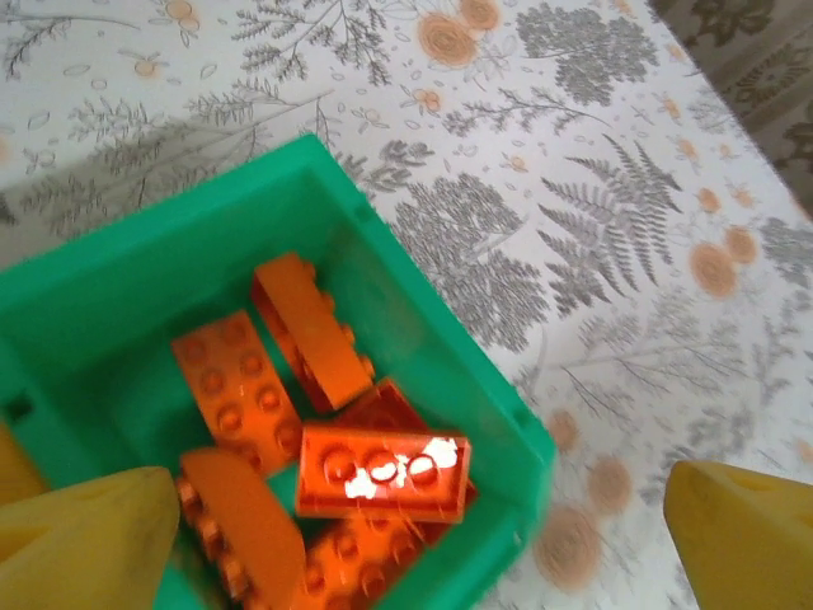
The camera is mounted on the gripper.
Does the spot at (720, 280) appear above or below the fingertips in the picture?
above

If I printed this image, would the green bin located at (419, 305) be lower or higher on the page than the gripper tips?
higher

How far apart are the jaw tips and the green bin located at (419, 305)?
8.4 cm

